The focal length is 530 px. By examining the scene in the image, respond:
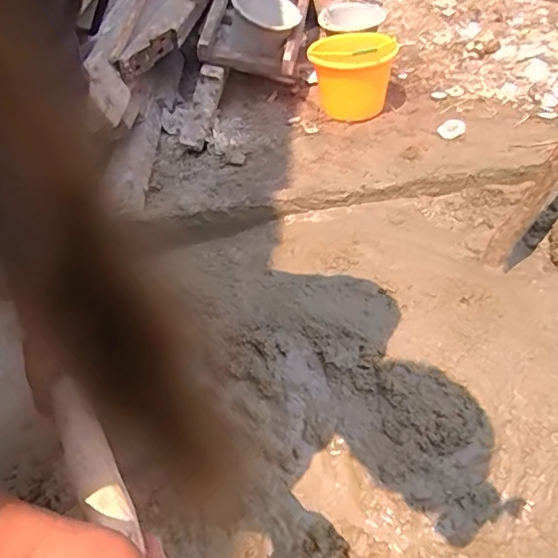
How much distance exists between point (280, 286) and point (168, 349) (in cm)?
25.5

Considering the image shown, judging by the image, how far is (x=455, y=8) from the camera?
2.283 metres

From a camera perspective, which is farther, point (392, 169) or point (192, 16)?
point (192, 16)

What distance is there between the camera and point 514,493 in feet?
2.537

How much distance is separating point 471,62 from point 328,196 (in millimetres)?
1083

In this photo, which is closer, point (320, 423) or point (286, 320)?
point (320, 423)

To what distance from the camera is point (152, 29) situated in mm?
1810

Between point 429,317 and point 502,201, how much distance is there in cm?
50.8

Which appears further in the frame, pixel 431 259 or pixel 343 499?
pixel 431 259

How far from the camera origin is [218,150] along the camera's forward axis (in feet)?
5.644

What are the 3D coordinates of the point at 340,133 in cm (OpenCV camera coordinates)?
(20.0, -47.7, 172.8)

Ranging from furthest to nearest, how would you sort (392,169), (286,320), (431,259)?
(392,169) > (431,259) > (286,320)

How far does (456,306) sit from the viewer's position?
93.2 centimetres

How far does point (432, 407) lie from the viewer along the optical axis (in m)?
0.809

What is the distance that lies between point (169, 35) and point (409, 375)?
1.492 m

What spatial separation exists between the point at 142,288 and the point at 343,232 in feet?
1.530

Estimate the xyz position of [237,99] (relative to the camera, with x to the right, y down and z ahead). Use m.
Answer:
(-0.153, -0.668, 1.961)

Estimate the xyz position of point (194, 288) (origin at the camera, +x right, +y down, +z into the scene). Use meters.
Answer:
(-0.192, 0.021, 1.195)

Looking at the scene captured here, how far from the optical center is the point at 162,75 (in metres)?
1.968

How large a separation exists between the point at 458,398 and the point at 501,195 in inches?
25.33

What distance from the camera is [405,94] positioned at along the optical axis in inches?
74.22

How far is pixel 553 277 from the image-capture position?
1058 mm

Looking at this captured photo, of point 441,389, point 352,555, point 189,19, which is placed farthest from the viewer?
point 189,19
